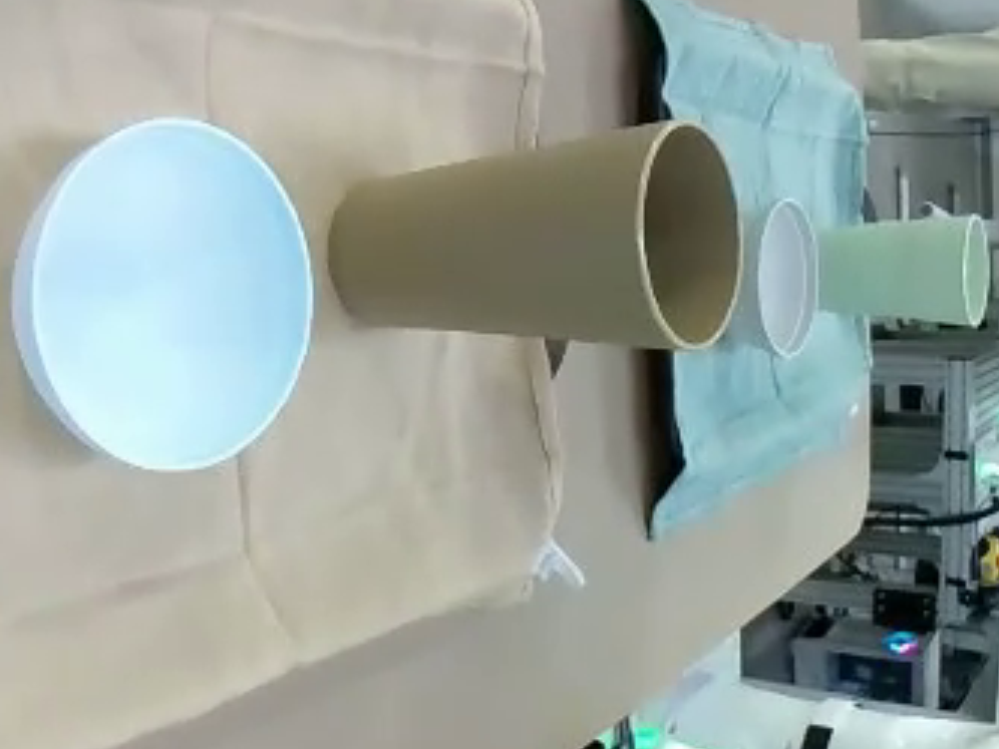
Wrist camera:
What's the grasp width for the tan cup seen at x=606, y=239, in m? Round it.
0.07 metres.
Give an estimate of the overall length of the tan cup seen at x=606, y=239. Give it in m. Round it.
0.17 metres.
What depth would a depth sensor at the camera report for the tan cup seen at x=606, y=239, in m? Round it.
0.37 metres.
